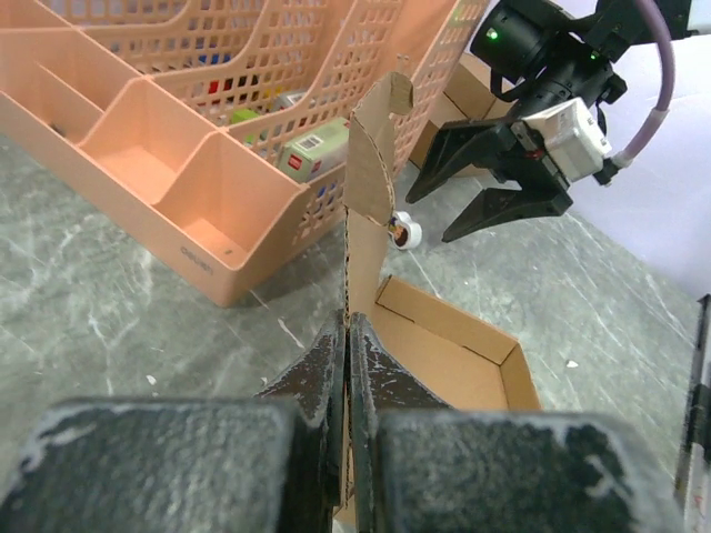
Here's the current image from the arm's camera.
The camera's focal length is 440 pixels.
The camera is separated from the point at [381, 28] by 0.452 m.
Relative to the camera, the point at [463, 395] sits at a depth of 0.356 m.
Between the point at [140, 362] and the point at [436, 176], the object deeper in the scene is the point at [436, 176].
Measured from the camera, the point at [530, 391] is 0.336 m away.
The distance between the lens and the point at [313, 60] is 0.525 m.
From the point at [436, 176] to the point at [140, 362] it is 0.291 m.
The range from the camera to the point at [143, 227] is 0.326 m.
